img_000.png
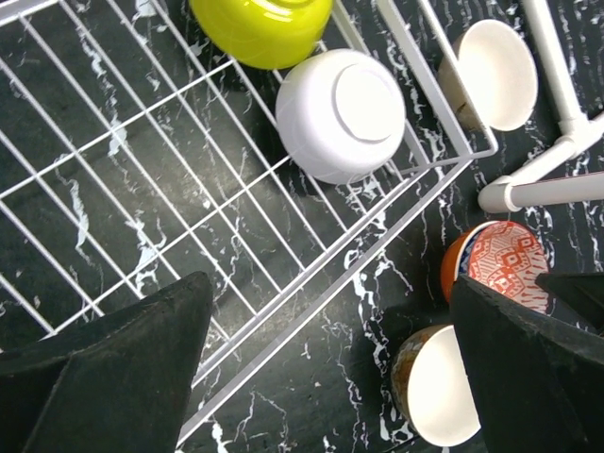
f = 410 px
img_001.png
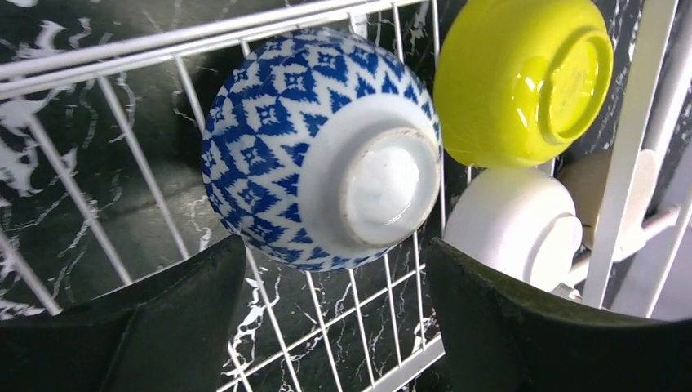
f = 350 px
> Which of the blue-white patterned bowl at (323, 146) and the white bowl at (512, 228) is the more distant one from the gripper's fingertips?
white bowl
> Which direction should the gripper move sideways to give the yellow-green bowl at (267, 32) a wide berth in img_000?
right
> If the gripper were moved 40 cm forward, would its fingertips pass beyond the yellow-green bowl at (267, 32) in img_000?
Yes.
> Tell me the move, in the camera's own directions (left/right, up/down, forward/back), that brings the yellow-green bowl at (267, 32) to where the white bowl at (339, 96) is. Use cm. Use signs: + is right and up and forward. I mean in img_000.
(5.1, -4.4, 0.6)
